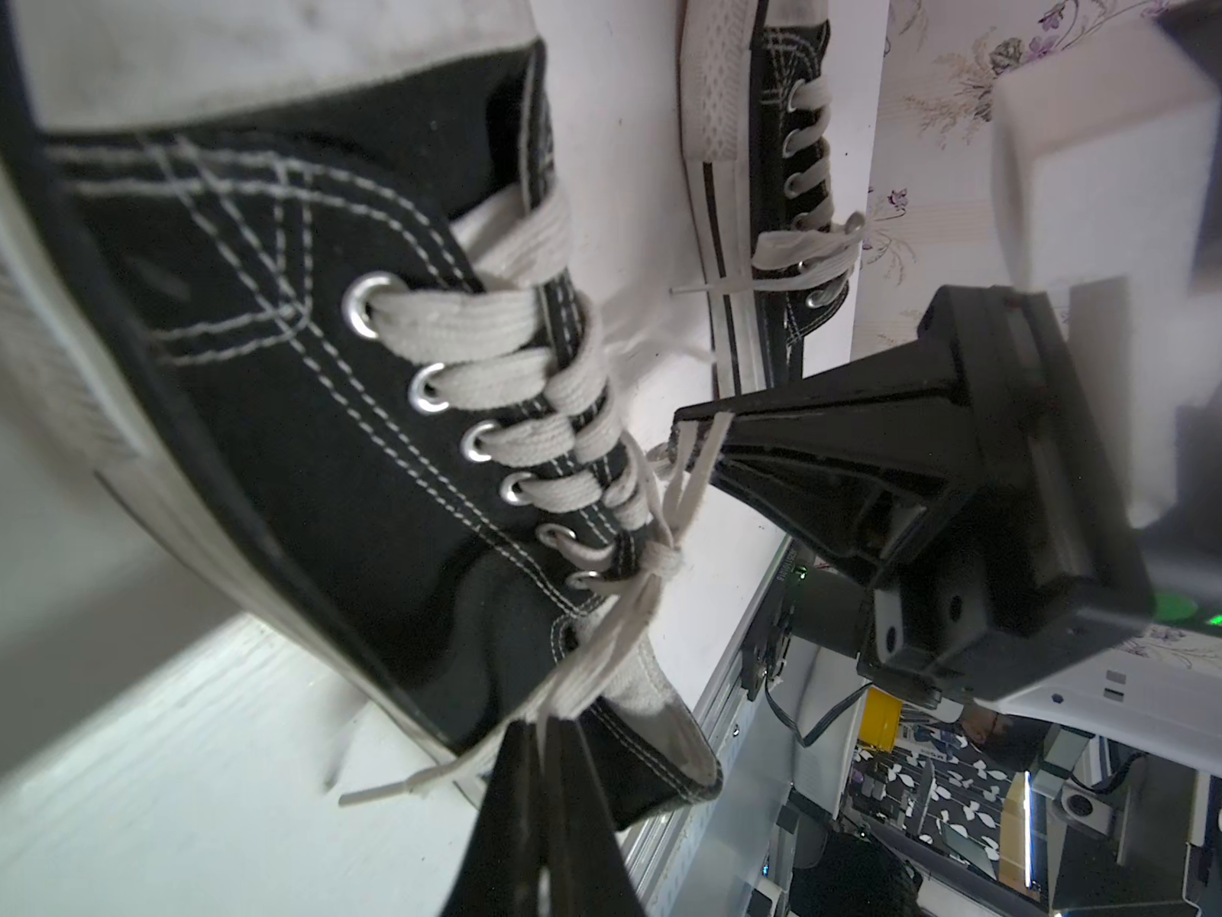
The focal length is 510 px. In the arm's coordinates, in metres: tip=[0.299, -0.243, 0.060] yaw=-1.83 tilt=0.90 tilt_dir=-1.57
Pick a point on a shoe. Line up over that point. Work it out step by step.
Shoe: at (780, 259)
Going straight down, the gripper lands at: (455, 679)
Error right in the image ~ 0.156 m
Error up in the image ~ 0.088 m
Image right, in the arm's axes = (cos(yaw), sin(yaw)) = (cos(-1.83), sin(-1.83)) = (-0.256, -0.967)
Image up, in the arm's axes = (-sin(yaw), cos(yaw)) = (0.967, -0.256)
Move = error right * image right + error up * image up = 0.156 * (-0.256, -0.967) + 0.088 * (0.967, -0.256) = (0.045, -0.173) m
Target = tip + move = (0.299, -0.243) + (0.045, -0.173) = (0.344, -0.416) m
Length of the move = sqrt(0.045**2 + (-0.173)**2) = 0.179 m
Lined up before the move (within 0.02 m)? 0.179 >= 0.02, so no
